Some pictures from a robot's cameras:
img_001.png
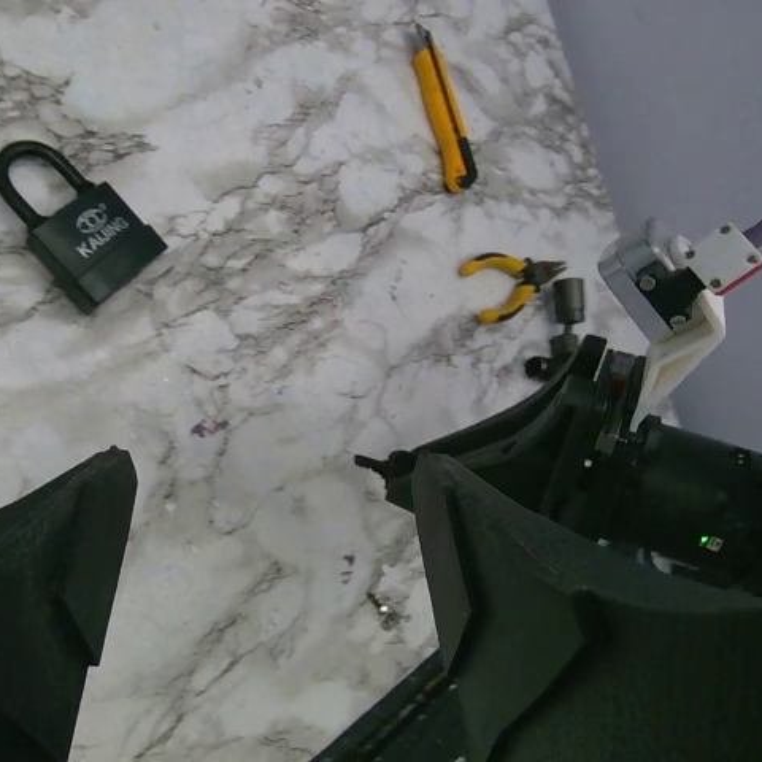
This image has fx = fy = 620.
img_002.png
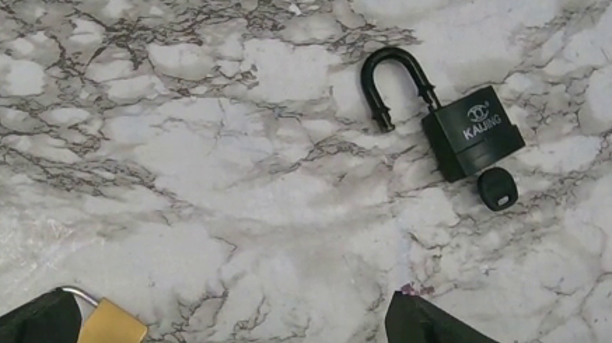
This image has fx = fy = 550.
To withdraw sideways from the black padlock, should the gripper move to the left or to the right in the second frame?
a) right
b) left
b
